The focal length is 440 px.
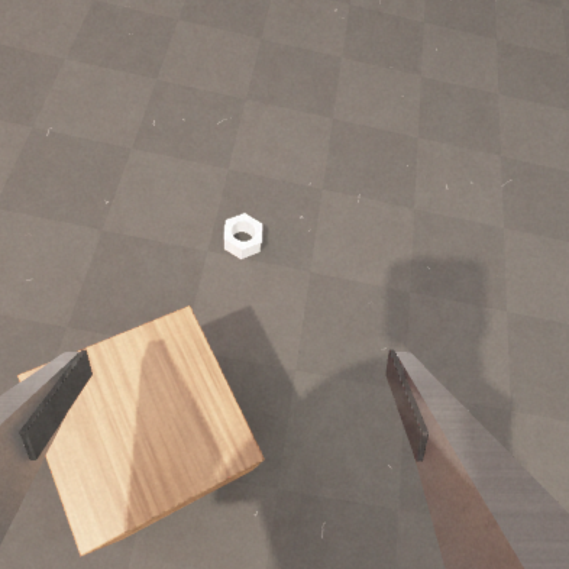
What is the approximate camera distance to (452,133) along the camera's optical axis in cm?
25.5

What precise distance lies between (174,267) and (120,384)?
0.083 m

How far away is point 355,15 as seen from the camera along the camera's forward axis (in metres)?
0.288

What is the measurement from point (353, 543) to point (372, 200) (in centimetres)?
15.5

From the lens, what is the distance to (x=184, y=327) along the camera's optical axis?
5.14 inches

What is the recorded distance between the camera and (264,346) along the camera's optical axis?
0.605 feet

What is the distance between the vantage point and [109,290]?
0.186m

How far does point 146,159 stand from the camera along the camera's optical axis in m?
0.219

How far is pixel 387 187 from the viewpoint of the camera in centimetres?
23.2

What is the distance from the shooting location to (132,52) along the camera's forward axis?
0.816 feet

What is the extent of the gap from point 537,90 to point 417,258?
0.492 feet

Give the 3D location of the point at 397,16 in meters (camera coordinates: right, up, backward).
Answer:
(0.069, 0.162, -0.293)

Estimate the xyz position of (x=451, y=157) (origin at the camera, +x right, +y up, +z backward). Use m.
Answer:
(0.089, 0.067, -0.247)
